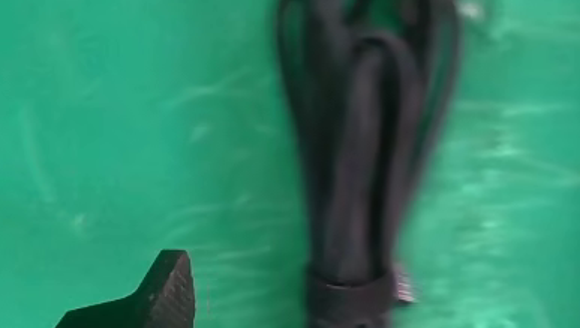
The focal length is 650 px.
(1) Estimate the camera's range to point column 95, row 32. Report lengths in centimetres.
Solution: 19.4 centimetres.
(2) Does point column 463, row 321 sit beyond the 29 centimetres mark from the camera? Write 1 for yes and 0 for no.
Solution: 0
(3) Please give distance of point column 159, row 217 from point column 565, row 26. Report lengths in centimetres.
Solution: 12.8 centimetres.
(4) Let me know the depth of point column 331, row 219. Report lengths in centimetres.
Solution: 18.0 centimetres.
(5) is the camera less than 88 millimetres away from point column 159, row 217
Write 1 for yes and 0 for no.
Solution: 0
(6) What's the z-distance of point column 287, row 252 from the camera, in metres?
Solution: 0.195 metres.
